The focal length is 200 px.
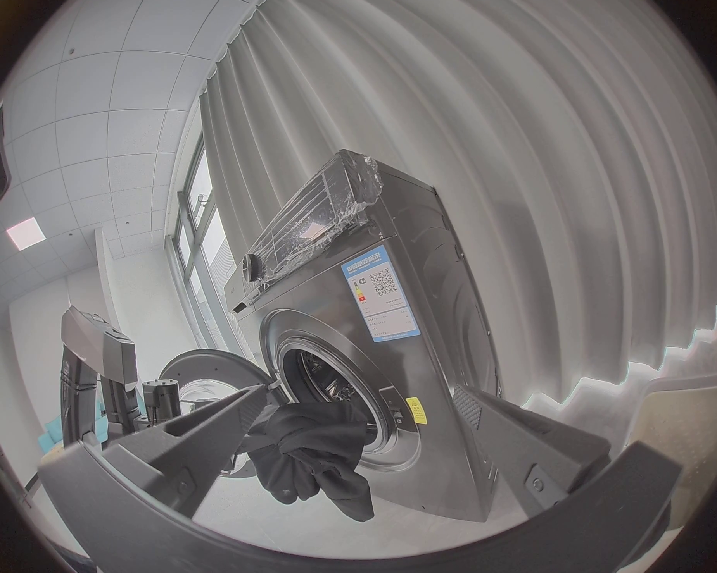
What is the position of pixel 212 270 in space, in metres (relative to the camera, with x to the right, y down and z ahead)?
(-1.887, -0.210, 2.261)

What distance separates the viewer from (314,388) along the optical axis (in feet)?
1.829

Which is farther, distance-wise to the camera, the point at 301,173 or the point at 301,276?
the point at 301,173

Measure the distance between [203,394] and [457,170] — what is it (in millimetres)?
976

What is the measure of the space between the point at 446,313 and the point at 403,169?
0.553 meters

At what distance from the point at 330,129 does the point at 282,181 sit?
1.070 ft

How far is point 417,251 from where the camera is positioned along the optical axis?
25.4 centimetres

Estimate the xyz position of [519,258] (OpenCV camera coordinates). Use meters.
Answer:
(0.472, -0.082, 0.490)

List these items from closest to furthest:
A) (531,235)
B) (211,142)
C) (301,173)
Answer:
(531,235)
(301,173)
(211,142)

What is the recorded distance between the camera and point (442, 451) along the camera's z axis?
252 mm

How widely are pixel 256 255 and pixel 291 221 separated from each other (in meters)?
0.142

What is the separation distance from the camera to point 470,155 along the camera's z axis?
0.484m

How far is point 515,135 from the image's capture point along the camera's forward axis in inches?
15.03

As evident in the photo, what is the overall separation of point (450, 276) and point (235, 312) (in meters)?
0.584

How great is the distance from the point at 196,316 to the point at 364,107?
3.992 metres

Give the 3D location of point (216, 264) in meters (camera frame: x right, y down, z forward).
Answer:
(-1.735, -0.276, 2.158)

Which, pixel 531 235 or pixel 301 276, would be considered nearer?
pixel 301 276

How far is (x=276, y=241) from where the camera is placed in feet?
1.043

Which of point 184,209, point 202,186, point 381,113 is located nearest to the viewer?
point 381,113

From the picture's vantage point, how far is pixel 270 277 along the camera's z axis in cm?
34.4

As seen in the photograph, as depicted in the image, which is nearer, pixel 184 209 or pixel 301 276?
pixel 301 276

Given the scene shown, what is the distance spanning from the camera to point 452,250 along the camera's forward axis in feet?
1.443

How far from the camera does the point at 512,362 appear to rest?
53.7cm
